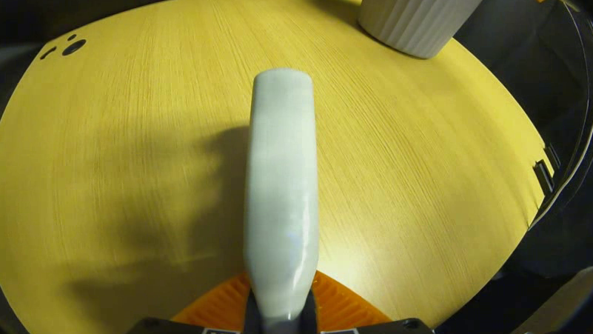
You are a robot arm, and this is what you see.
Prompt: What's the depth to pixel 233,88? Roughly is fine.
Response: 22 centimeters.

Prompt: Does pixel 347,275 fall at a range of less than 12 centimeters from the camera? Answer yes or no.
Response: No.

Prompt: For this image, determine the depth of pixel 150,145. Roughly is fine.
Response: 18 centimeters.

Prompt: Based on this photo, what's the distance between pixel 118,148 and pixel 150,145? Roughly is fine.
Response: 4 centimeters.

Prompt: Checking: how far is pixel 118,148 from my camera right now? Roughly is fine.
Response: 17 centimeters.

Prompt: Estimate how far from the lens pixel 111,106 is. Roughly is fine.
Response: 19 centimeters.

